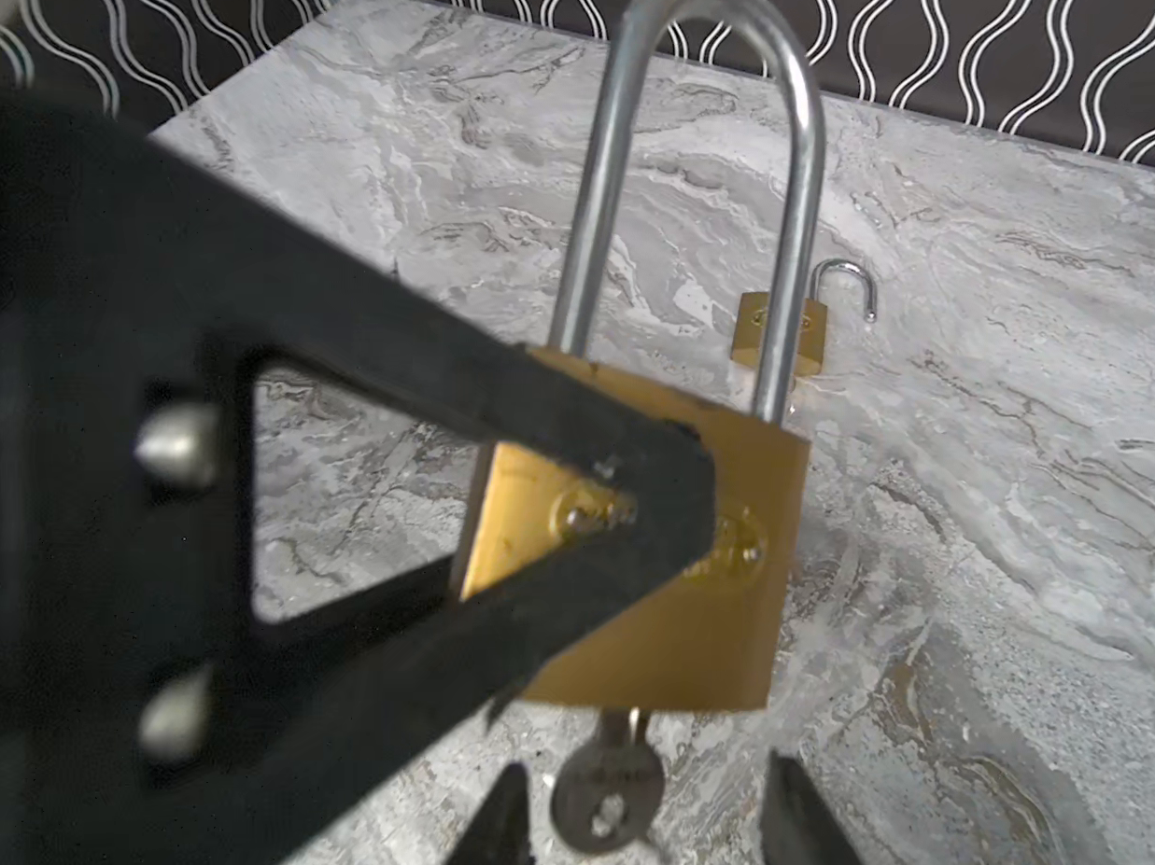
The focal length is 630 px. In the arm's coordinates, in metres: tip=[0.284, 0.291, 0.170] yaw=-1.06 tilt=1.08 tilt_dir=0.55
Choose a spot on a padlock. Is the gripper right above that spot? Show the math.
Padlock: pixel (687, 633)
Going straight down, the gripper lands at: (644, 799)
Error right in the picture: about 0.008 m
Error up in the picture: about 0.020 m
Picture right, in the arm's axes = (cos(yaw), sin(yaw)) = (cos(-1.06), sin(-1.06)) = (0.489, -0.872)
Picture up, in the arm's axes = (-sin(yaw), cos(yaw)) = (0.872, 0.489)
Move = error right * picture right + error up * picture up = 0.008 * (0.489, -0.872) + 0.020 * (0.872, 0.489) = (0.021, 0.003) m
New position = tip + move = (0.284, 0.291) + (0.021, 0.003) = (0.305, 0.294) m
Length of the move = sqrt(0.021^2 + 0.003^2) = 0.021 m
Lined up (within 0.02 m)? 0.021 >= 0.02, so no
